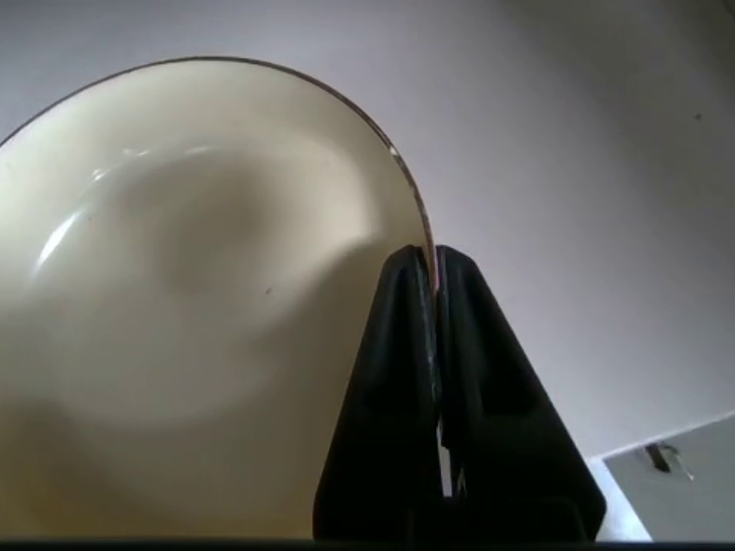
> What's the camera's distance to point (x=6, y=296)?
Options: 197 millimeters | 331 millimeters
197 millimeters
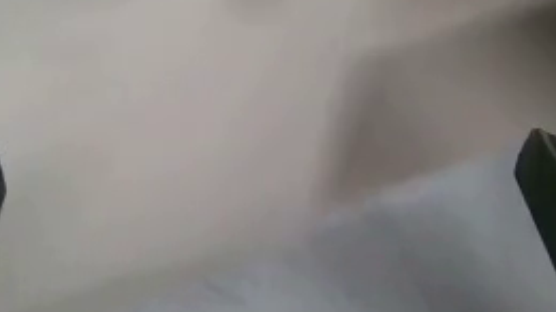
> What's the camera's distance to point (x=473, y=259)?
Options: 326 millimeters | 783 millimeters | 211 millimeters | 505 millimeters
783 millimeters
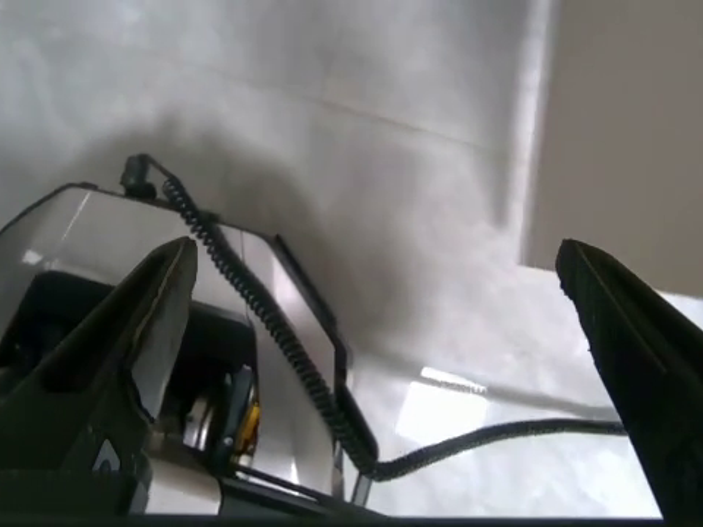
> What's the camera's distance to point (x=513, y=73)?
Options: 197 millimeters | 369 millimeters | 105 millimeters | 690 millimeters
690 millimeters
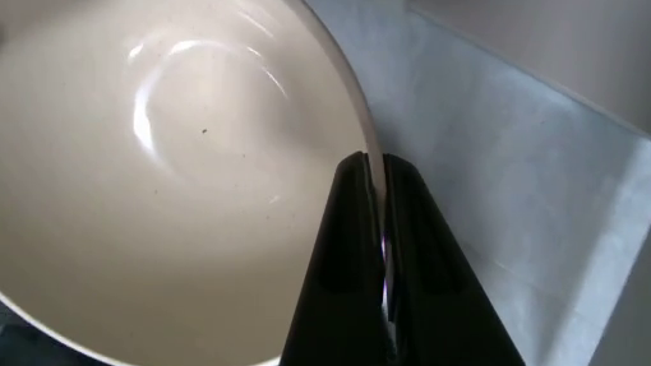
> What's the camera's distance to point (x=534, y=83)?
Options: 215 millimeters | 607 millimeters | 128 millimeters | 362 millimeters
607 millimeters
